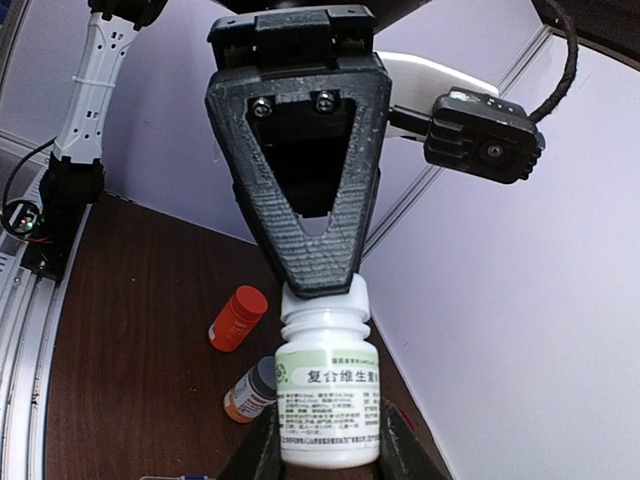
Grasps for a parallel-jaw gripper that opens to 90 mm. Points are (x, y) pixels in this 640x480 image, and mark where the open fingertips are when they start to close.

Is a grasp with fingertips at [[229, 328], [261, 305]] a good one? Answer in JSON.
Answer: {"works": true}

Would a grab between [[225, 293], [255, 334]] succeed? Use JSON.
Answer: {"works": true}

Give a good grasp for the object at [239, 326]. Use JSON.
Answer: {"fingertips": [[223, 296], [262, 327]]}

